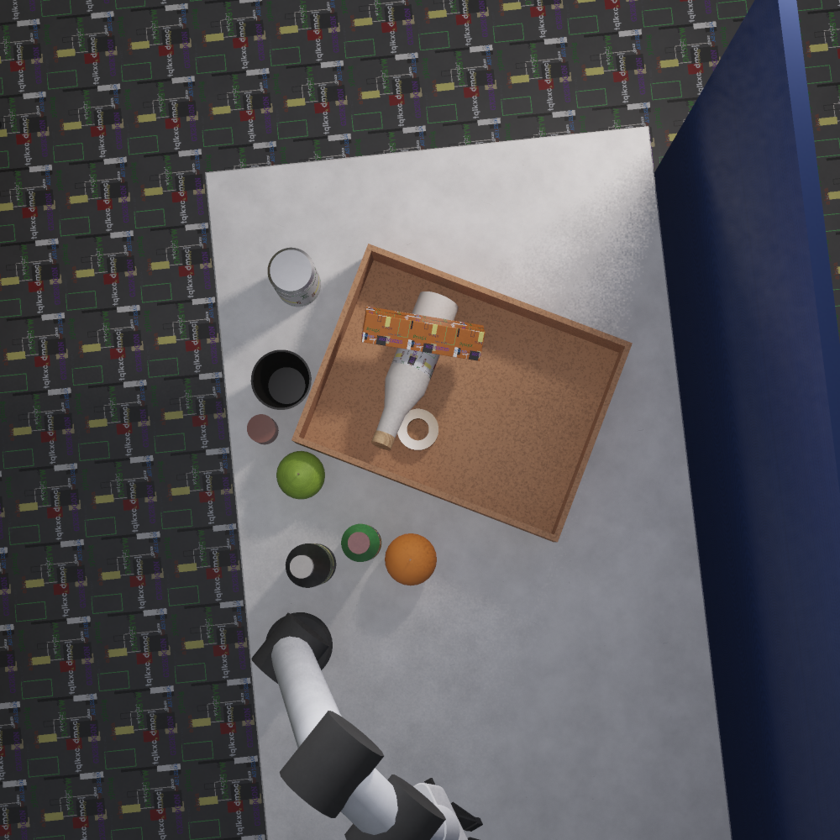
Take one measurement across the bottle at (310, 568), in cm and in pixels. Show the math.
Actual size: about 5.7 cm
Edge pixels: (310, 543), (310, 586)
Size in the image = 586 - 543 = 43 px
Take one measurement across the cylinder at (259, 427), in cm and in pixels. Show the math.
Actual size: about 4.6 cm
Edge pixels: (248, 421), (276, 437)
Size in the image = sqrt((276 - 248)^2 + (437 - 421)^2) = 32 px
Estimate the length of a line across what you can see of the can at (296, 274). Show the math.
Actual size: about 6.3 cm
Edge pixels: (276, 289), (313, 264)
Size in the image = sqrt((313 - 276)^2 + (289 - 264)^2) = 45 px
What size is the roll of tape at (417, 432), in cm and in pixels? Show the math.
Actual size: about 5.9 cm
Edge pixels: (410, 448), (428, 412)
Size in the image = sqrt((428 - 410)^2 + (448 - 412)^2) = 40 px
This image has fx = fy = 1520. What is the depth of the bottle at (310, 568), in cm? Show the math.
Depth = focal length * actual size / size in the image = 1520 * 5.7 / 43 = 201.5 cm
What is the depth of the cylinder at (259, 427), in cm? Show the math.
Depth = focal length * actual size / size in the image = 1520 * 4.6 / 32 = 218.5 cm
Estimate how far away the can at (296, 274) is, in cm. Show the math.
Depth = focal length * actual size / size in the image = 1520 * 6.3 / 45 = 212.8 cm
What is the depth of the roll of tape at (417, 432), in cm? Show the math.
Depth = focal length * actual size / size in the image = 1520 * 5.9 / 40 = 224.2 cm
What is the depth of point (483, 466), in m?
2.21
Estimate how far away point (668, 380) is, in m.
2.22
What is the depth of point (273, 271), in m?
2.12
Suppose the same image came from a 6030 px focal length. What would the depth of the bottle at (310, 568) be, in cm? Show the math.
Depth = focal length * actual size / size in the image = 6030 * 5.7 / 43 = 799.3 cm
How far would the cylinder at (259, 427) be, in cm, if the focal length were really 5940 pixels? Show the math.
Depth = focal length * actual size / size in the image = 5940 * 4.6 / 32 = 853.9 cm
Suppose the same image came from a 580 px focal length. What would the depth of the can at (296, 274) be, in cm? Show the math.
Depth = focal length * actual size / size in the image = 580 * 6.3 / 45 = 81.2 cm
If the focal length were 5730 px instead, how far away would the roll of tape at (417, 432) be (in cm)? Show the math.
Depth = focal length * actual size / size in the image = 5730 * 5.9 / 40 = 845.2 cm
